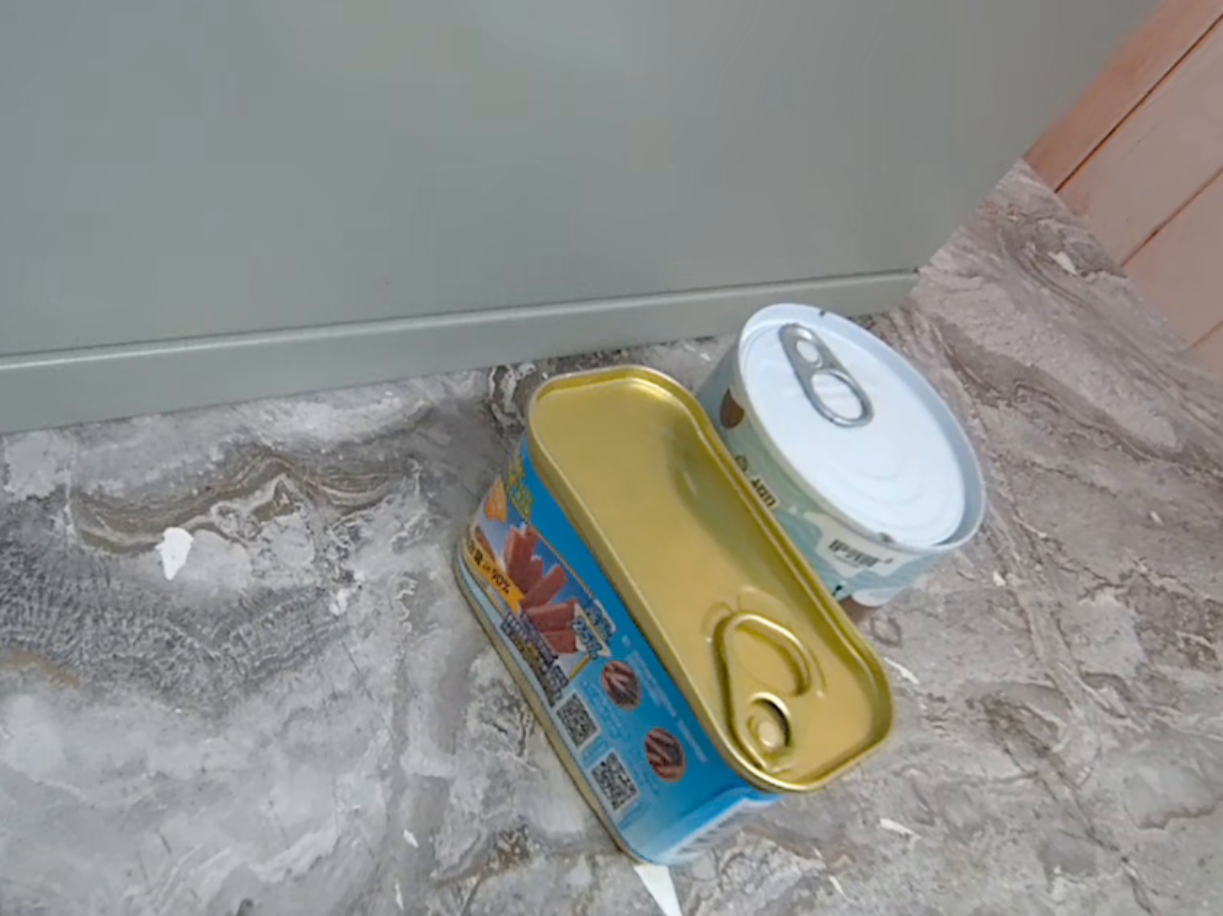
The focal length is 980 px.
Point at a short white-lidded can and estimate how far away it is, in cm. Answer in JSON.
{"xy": [853, 437], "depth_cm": 24.7}
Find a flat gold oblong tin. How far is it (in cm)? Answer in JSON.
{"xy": [705, 575], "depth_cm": 21.5}
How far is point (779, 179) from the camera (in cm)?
29.7
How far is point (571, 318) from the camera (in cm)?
29.7
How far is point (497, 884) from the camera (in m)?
0.209
